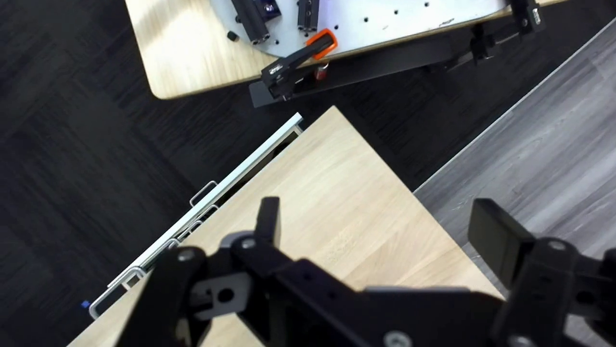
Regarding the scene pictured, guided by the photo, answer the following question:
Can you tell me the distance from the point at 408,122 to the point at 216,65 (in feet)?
2.951

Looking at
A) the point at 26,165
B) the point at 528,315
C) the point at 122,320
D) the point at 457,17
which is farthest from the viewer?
the point at 26,165

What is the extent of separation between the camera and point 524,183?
1.267 metres

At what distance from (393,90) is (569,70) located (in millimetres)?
611

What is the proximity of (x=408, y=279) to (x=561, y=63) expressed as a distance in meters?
1.223

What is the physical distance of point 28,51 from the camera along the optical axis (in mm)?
1252

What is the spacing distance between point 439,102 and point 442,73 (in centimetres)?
9.6

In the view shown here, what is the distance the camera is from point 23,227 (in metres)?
1.330

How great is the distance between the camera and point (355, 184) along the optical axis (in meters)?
0.389

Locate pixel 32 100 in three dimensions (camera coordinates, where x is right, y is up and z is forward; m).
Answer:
(-1.002, 0.270, 1.277)

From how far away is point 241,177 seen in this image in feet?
3.426

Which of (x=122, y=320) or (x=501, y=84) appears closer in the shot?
(x=122, y=320)

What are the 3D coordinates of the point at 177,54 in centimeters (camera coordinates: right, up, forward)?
(-17.6, 16.0, 47.0)

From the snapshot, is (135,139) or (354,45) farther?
(135,139)

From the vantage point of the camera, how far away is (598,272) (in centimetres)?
11.1

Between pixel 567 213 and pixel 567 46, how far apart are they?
23.07 inches

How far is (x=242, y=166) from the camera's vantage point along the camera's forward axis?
1040 millimetres

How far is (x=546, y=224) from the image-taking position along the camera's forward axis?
4.208 ft

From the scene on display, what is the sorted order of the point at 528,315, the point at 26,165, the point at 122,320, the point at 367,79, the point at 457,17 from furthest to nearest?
the point at 26,165 → the point at 367,79 → the point at 457,17 → the point at 122,320 → the point at 528,315

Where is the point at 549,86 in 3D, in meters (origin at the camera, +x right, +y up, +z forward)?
(0.833, 0.308, 1.227)

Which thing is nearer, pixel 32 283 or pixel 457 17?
pixel 457 17

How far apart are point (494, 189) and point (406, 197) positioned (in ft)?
3.411

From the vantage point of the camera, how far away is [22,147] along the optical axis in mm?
1299
